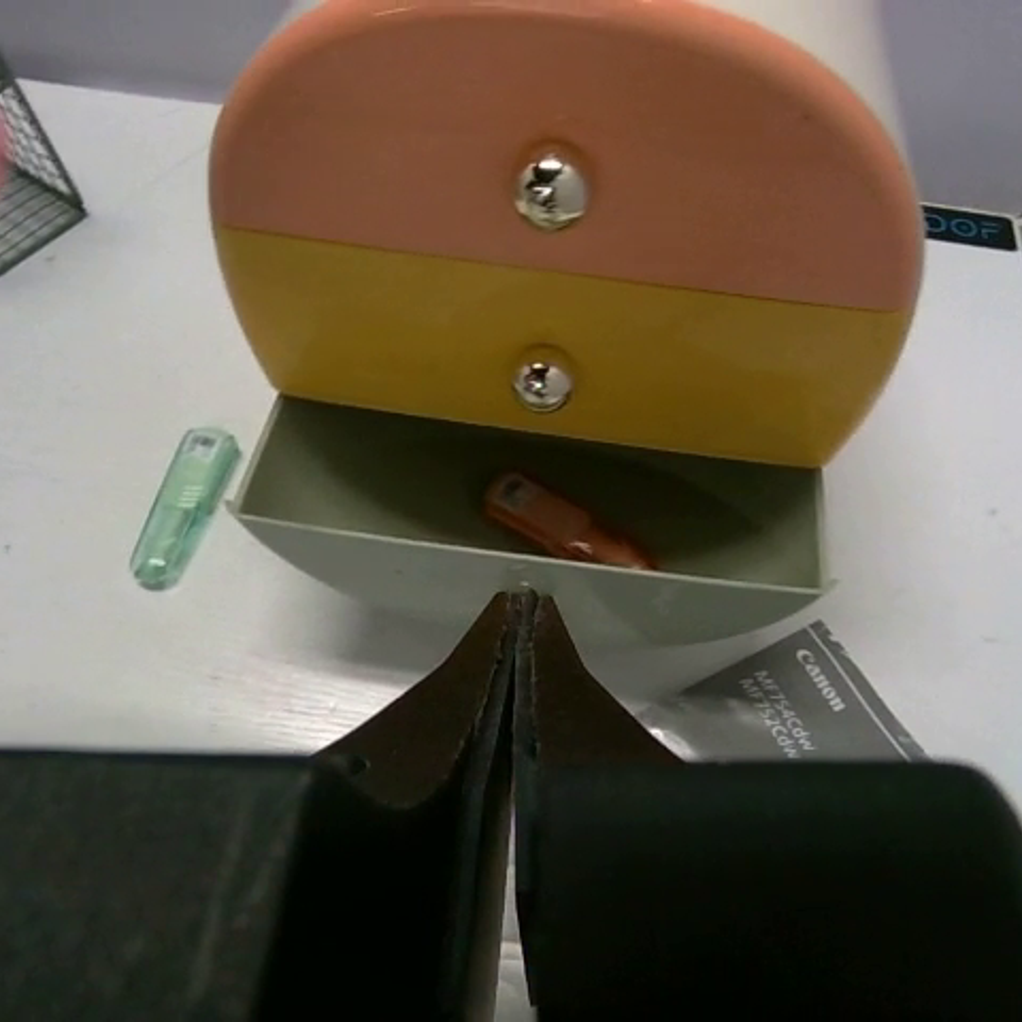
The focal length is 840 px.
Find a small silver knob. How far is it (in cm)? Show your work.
Pixel: (550, 190)
Endpoints: (525, 168), (576, 219)
Span in pixels = √((576 − 525)² + (219 − 168)²) = 72 px
True span ≈ 1.9 cm
Depth = focal length × true span / span in pixels = 840 × 1.9 / 72 = 22.2 cm
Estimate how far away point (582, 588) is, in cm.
30.5
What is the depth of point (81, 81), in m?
0.59
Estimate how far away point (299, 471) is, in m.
0.33
